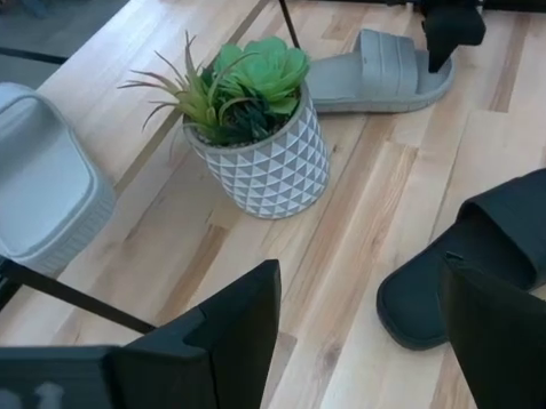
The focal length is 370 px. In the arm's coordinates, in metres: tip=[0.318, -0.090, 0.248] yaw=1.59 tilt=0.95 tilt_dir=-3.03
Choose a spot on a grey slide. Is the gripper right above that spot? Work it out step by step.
Grey slide: at (377, 73)
Where the gripper would land: (373, 395)
Offset right in the picture ≈ 0.034 m
Offset up in the picture ≈ 0.348 m
Picture right, in the arm's axes = (cos(yaw), sin(yaw)) = (cos(1.59), sin(1.59)) = (-0.019, 1.000)
Picture up, in the arm's axes = (-sin(yaw), cos(yaw)) = (-1.000, -0.019)
Move = offset right × picture right + offset up × picture up = 0.034 × (-0.019, 1.000) + 0.348 × (-1.000, -0.019) = (-0.349, 0.027) m
New position = tip + move = (0.318, -0.090) + (-0.349, 0.027) = (-0.031, -0.063) m
Distance to move = √((-0.349)² + 0.027²) = 0.350 m
Lined up (within 0.02 m)? 0.350 ≥ 0.02, so no
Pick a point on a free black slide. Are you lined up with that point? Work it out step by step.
Free black slide: at (490, 258)
Where the gripper would land: (373, 395)
Offset right in the picture ≈ 0.112 m
Offset up in the picture ≈ 0.102 m
Picture right, in the arm's axes = (cos(yaw), sin(yaw)) = (cos(1.59), sin(1.59)) = (-0.019, 1.000)
Picture up, in the arm's axes = (-sin(yaw), cos(yaw)) = (-1.000, -0.019)
Move = offset right × picture right + offset up × picture up = 0.112 × (-0.019, 1.000) + 0.102 × (-1.000, -0.019) = (-0.104, 0.110) m
New position = tip + move = (0.318, -0.090) + (-0.104, 0.110) = (0.214, 0.020) m
Distance to move = √((-0.104)² + 0.110²) = 0.151 m
Lined up (within 0.02 m)? 0.151 ≥ 0.02, so no
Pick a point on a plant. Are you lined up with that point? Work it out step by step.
Plant: at (255, 125)
Where the gripper would land: (373, 395)
Offset right in the picture ≈ -0.082 m
Offset up in the picture ≈ 0.194 m
Picture right, in the arm's axes = (cos(yaw), sin(yaw)) = (cos(1.59), sin(1.59)) = (-0.019, 1.000)
Picture up, in the arm's axes = (-sin(yaw), cos(yaw)) = (-1.000, -0.019)
Move = offset right × picture right + offset up × picture up = -0.082 × (-0.019, 1.000) + 0.194 × (-1.000, -0.019) = (-0.192, -0.086) m
New position = tip + move = (0.318, -0.090) + (-0.192, -0.086) = (0.126, -0.176) m
Distance to move = √((-0.192)² + (-0.086)²) = 0.210 m
Lined up (within 0.02 m)? 0.210 ≥ 0.02, so no
